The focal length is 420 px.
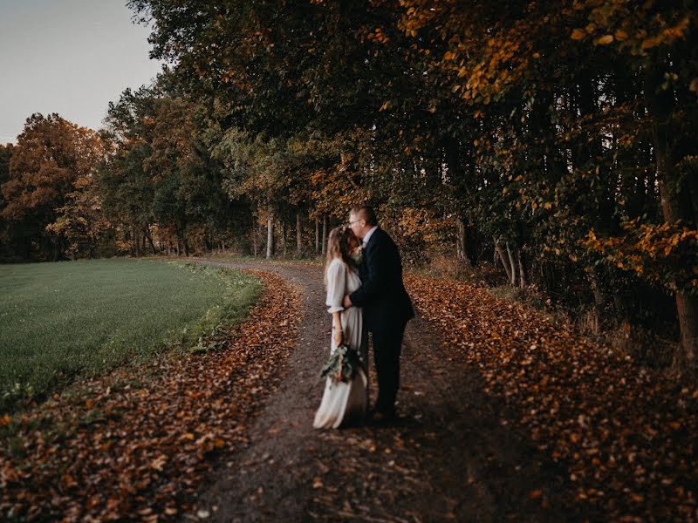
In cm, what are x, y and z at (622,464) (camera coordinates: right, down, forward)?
(259, 193, 407)

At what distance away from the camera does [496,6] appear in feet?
21.3

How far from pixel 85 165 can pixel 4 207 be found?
12234 mm

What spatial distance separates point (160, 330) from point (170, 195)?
1262 inches

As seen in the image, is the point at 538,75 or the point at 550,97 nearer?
the point at 538,75

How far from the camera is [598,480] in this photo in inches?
152

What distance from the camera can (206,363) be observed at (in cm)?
809

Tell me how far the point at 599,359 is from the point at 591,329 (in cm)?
180

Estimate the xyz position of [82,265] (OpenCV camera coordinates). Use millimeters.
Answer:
(-24813, 369, 38744)

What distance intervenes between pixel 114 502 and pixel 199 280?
18.8 meters

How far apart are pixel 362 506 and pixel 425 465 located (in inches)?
32.5

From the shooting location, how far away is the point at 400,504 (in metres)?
3.65

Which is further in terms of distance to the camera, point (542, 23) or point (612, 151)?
point (612, 151)

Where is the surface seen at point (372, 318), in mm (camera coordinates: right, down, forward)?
(255, 639, 4726)

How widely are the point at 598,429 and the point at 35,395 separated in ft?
27.0

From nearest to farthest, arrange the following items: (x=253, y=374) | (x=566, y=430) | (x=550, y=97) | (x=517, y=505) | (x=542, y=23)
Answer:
(x=517, y=505), (x=566, y=430), (x=542, y=23), (x=253, y=374), (x=550, y=97)

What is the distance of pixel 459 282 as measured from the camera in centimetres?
1488

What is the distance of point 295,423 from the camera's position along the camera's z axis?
16.9ft

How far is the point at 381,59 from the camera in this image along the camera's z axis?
10.3 m

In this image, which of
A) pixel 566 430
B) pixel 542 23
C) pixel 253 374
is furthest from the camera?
pixel 253 374

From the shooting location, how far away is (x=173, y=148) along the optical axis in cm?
3999

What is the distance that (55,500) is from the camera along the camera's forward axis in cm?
382

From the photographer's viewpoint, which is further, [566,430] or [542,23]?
[542,23]
